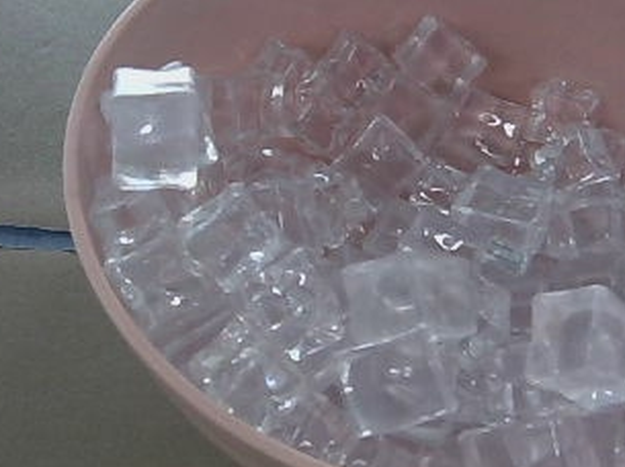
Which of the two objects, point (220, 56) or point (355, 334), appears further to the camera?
point (220, 56)

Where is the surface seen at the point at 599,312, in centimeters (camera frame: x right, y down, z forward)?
(6.8, 1.9, 22.7)

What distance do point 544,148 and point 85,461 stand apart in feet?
0.562

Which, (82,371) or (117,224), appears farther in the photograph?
(82,371)

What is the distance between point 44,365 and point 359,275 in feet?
0.415

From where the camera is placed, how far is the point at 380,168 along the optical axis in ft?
0.979

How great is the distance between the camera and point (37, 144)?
36.5cm

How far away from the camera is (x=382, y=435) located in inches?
8.34

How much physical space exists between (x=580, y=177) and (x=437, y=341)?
3.53 inches

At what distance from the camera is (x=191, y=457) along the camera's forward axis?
28.8 cm

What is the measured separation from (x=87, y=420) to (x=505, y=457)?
0.141 meters

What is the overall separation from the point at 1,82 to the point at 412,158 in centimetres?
18.3

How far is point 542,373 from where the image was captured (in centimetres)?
22.5

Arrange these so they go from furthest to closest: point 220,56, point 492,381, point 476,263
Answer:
point 220,56, point 476,263, point 492,381

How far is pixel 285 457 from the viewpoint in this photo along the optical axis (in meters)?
0.187

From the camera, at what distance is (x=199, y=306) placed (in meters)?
0.223

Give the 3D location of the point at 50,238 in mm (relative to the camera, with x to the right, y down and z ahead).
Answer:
(-93, 2, 338)

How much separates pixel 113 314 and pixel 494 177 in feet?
0.422

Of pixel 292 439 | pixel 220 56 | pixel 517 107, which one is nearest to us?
pixel 292 439

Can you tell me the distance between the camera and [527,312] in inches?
9.79

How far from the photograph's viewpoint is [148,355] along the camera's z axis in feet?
0.657

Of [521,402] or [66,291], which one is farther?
[66,291]

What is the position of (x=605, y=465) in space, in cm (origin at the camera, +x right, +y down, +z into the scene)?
(6.5, 5.1, 21.0)
